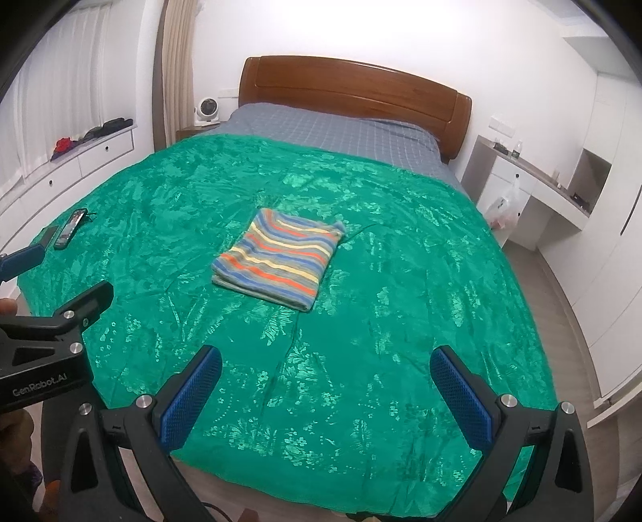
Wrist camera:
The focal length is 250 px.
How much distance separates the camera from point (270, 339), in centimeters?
34.6 centimeters.

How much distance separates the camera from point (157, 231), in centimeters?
47.3 centimeters.

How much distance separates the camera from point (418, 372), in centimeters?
33.8 centimeters.

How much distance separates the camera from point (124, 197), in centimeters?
55.8 centimeters.

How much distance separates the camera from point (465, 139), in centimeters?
148.7 centimeters.

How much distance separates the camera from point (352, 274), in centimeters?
47.1 centimeters.

